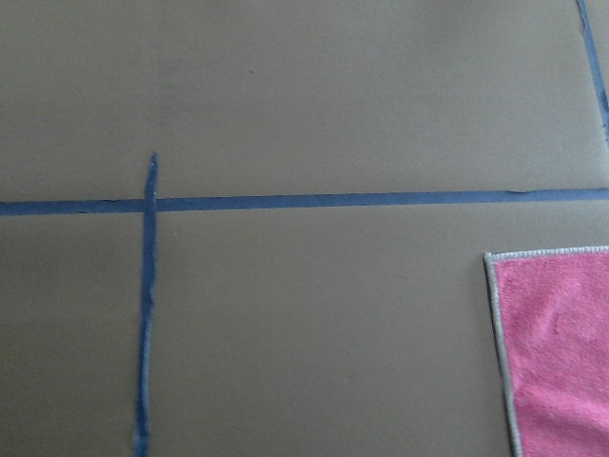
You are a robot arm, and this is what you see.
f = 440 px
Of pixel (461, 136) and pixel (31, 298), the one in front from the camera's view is pixel (31, 298).
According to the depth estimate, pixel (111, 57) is 32 centimeters from the camera.
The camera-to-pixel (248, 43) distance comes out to 34 centimeters.
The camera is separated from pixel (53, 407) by 27 centimeters.
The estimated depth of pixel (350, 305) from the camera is 31 centimeters.
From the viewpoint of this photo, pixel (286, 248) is 31 centimeters away.
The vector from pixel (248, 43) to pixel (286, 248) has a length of 16 centimeters.
